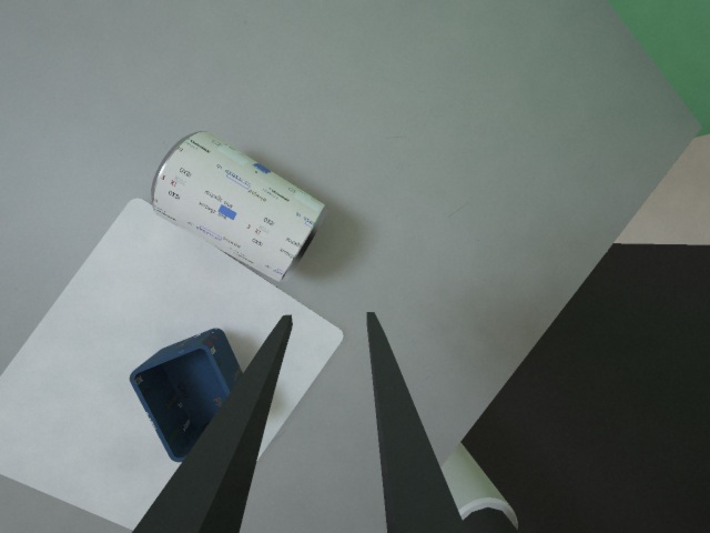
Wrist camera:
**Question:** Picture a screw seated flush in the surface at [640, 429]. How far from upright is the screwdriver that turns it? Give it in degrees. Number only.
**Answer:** 90

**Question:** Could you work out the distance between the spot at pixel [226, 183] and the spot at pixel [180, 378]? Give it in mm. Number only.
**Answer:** 187

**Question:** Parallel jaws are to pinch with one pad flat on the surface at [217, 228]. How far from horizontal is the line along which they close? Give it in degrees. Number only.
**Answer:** 56

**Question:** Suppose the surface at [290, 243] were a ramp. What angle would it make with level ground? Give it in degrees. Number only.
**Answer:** 6

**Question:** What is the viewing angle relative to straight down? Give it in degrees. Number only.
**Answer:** 11

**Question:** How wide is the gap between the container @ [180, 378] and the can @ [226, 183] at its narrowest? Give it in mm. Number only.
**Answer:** 70

